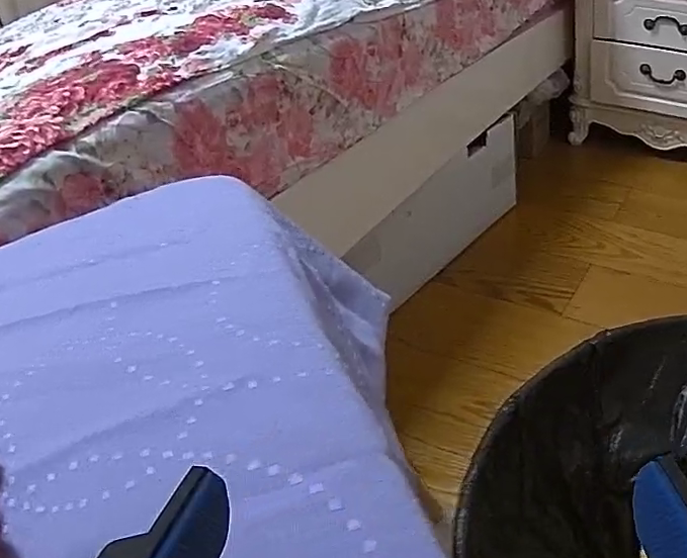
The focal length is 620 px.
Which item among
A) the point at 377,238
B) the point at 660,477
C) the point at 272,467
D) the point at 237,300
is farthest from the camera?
the point at 377,238

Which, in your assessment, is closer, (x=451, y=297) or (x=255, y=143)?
(x=255, y=143)

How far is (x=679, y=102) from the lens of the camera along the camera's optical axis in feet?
4.606

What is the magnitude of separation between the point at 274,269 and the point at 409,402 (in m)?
0.803

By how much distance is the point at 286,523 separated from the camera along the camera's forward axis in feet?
0.541

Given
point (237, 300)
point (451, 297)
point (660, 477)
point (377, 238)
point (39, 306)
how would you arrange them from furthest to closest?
point (451, 297)
point (377, 238)
point (39, 306)
point (237, 300)
point (660, 477)

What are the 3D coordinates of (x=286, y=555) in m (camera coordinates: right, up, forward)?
(-0.017, -0.074, 0.156)

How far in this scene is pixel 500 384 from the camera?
1.024 metres

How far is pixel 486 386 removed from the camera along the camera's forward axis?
1.025 m

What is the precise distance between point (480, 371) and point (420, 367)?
10.7 centimetres

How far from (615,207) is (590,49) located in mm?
460

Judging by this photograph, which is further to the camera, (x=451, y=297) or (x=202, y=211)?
(x=451, y=297)

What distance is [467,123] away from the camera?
1.197 metres

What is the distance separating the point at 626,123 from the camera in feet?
5.061

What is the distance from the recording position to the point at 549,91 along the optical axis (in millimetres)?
1491

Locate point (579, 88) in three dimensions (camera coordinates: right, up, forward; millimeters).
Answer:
(635, 536, 1570)

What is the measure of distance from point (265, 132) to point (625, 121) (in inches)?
46.93

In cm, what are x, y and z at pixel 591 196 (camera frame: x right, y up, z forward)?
(60.5, 21.0, 143.8)

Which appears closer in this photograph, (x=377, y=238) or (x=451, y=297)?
(x=377, y=238)

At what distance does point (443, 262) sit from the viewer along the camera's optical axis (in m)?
1.291

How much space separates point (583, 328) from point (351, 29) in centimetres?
67.2

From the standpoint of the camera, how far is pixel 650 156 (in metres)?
1.564

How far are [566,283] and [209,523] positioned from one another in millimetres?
1187
